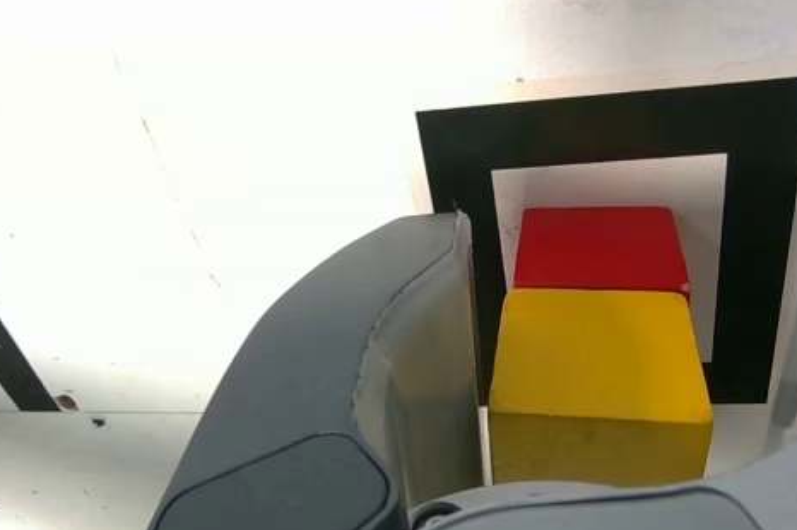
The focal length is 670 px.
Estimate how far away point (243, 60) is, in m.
0.17
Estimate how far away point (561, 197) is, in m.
0.18
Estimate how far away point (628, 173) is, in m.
0.18
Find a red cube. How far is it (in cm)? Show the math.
Location: (601, 247)
Endpoints: (520, 242), (681, 253)
Span in the image = √((681 - 520)² + (253 - 242)²) = 161 px
True span ≈ 3.9 cm
Distance from the camera = focal length × true span / span in the image = 670 × 3.9 / 161 = 16.2 cm
